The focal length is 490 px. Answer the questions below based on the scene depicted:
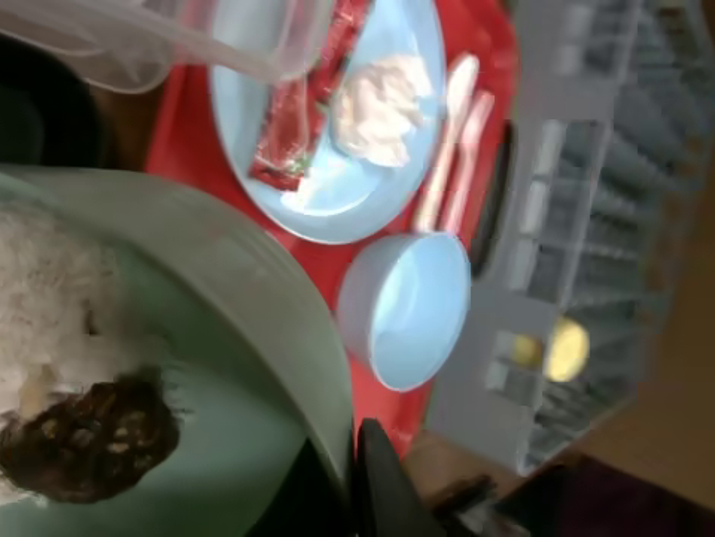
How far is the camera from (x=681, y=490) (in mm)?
850

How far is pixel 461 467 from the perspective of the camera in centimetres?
55.6

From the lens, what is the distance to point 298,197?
296 millimetres

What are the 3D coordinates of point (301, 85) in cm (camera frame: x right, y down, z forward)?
(-3.1, -10.0, 26.4)

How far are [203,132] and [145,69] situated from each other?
4.2 centimetres

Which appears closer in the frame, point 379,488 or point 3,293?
point 379,488

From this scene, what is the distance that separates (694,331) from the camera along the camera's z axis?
82.4 centimetres

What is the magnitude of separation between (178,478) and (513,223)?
14.61 inches

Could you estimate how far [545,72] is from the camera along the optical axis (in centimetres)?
40.9

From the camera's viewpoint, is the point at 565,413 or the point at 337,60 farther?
the point at 565,413

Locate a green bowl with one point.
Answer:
(265, 316)

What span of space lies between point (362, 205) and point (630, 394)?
637 mm

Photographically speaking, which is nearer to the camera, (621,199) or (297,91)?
(297,91)

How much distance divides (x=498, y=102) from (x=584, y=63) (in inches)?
2.84

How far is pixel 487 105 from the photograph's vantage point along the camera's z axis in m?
0.412

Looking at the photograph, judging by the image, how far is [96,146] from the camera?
182 mm

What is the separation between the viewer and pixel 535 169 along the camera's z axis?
41.8 centimetres

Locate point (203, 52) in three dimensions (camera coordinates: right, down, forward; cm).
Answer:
(-5.1, -7.1, 15.8)
